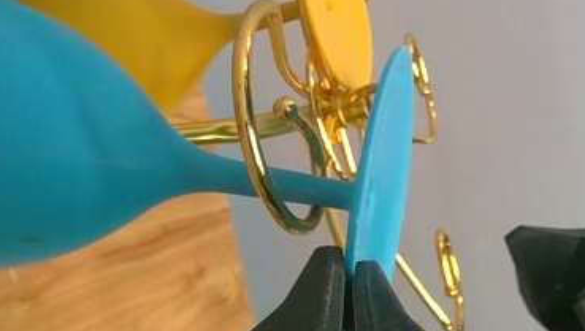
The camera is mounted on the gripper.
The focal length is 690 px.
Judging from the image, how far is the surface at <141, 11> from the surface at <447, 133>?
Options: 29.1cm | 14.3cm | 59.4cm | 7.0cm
59.4cm
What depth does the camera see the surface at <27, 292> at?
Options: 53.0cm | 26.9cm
53.0cm
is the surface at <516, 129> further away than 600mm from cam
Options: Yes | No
Yes
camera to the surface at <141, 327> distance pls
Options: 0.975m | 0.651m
0.651m
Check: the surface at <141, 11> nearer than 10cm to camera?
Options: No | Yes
No
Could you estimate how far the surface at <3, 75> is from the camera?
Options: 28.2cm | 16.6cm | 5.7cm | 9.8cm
16.6cm
